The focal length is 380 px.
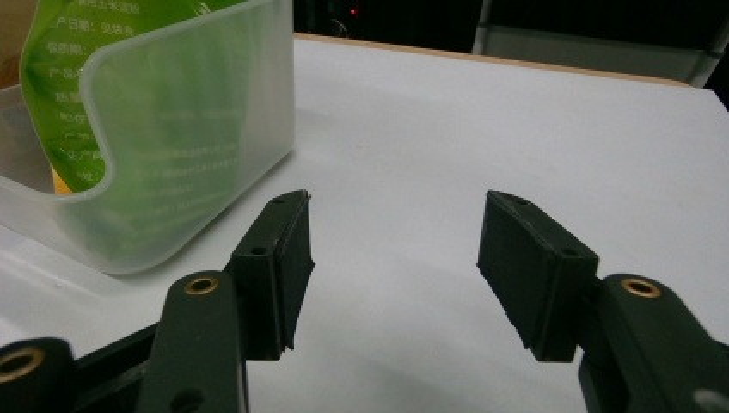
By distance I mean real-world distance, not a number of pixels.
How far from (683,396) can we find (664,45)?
1.63 meters

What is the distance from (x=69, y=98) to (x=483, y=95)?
0.885ft

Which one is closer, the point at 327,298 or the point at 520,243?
the point at 520,243

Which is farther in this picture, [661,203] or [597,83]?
[597,83]

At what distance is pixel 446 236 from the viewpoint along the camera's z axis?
0.582 ft

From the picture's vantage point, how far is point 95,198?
0.400 feet

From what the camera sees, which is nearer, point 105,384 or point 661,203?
point 105,384

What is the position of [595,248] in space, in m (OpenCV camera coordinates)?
(0.107, 0.020, 0.172)

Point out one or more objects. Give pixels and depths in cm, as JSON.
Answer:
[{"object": "bin", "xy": [198, 129], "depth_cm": 14.9}]

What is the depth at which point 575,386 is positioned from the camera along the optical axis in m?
0.12

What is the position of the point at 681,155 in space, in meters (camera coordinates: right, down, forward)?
(0.199, -0.032, 0.232)

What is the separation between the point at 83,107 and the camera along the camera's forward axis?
0.11 m

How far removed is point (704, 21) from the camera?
45.96 inches

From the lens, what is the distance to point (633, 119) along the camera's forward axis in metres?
0.27

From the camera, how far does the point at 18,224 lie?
16.5cm

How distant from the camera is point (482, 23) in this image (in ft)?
4.70

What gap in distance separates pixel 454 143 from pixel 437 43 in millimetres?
1562

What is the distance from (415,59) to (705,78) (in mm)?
1370
